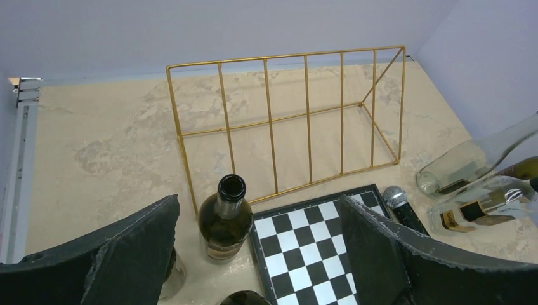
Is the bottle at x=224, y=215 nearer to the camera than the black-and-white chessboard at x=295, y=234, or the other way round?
The bottle.

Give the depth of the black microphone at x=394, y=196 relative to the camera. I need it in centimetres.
60.3 centimetres.

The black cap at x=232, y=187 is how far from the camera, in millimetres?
276 millimetres.

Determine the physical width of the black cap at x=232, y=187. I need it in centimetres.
2.8 centimetres.

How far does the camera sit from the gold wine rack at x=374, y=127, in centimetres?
74.5 centimetres.

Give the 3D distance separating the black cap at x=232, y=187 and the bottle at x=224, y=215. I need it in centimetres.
4.9 centimetres.

